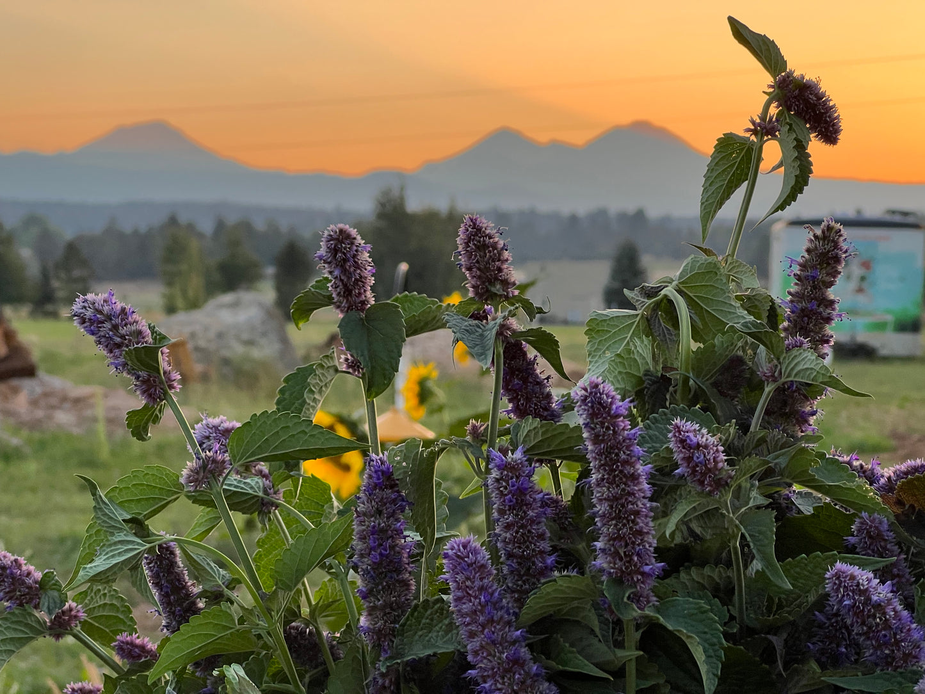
Judging by the image, how wide do you think the plant stem at pixel (493, 443) is? Tell me briefly.
Probably around 4 millimeters.

Can u tell how long the green serrated leaf at pixel (286, 440) is
Tell me briefly.
Best guess, 64 millimeters.

closest to cam between the plant stem at pixel (493, 443) and the yellow sunflower at pixel (337, 465)? Tell me briefly.
Closer: the plant stem

